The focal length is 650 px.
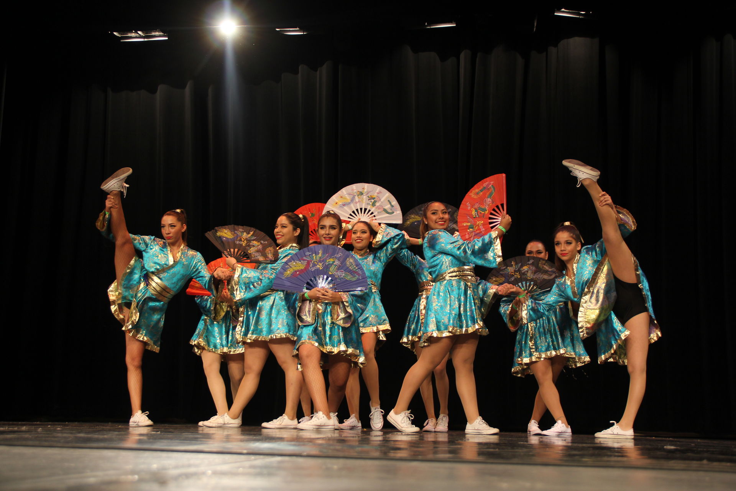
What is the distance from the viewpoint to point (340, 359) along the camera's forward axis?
4.16 meters

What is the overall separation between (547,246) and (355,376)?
207 centimetres

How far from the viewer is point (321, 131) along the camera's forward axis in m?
6.36

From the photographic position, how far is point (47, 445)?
7.90 ft

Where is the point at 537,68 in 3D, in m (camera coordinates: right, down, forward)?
(1.53, -1.61, 5.90)

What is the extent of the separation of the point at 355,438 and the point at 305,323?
1.03m

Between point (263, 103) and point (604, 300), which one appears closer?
point (604, 300)

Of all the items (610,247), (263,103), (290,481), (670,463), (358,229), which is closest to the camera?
(290,481)

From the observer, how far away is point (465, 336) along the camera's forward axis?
409cm

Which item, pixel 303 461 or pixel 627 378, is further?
pixel 627 378

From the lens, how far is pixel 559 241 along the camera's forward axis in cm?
450

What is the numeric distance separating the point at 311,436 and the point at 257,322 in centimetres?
140

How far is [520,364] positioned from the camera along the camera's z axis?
14.7ft

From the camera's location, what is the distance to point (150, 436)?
3.10 meters

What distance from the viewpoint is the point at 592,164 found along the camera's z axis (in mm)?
5621

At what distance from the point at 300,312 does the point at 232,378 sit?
1.26m

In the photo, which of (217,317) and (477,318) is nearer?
(477,318)

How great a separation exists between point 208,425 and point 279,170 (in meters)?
2.75

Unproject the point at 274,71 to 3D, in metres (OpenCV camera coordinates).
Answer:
(-0.96, -1.77, 6.66)

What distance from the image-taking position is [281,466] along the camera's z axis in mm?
1922

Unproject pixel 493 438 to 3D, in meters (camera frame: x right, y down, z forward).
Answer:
(0.68, 1.05, 3.55)

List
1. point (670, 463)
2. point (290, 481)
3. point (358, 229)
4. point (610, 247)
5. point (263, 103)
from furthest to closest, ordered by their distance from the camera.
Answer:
point (263, 103), point (358, 229), point (610, 247), point (670, 463), point (290, 481)

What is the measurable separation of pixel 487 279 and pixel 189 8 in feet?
12.1
